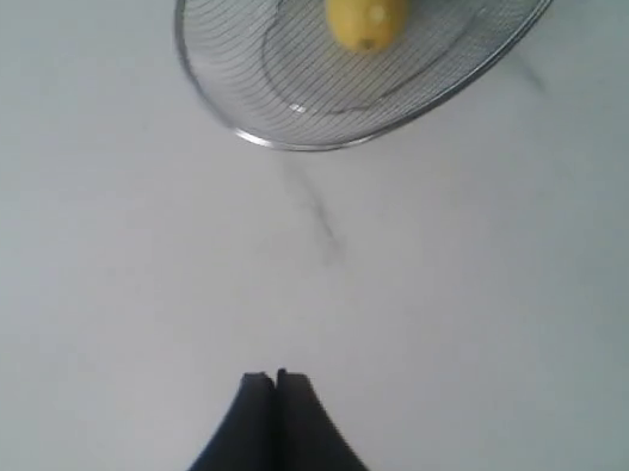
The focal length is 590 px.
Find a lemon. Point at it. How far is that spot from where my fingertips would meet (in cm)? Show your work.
Where the fingertips would meet: at (274, 416), depth ≈ 12.0 cm
Lemon: at (365, 26), depth ≈ 39.4 cm
Ahead = object depth - fingertip depth = 39.4 - 12.0 = 27.4 cm
Right of the fingertips ≈ 6.4 cm
Down from the fingertips ≈ -18.7 cm
Total distance = √(ahead² + right² + down²) = √(27.4² + 6.4² + (-18.7)²) = 33.8 cm
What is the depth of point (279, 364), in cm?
41.7
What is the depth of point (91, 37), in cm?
50.4
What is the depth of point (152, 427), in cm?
42.6
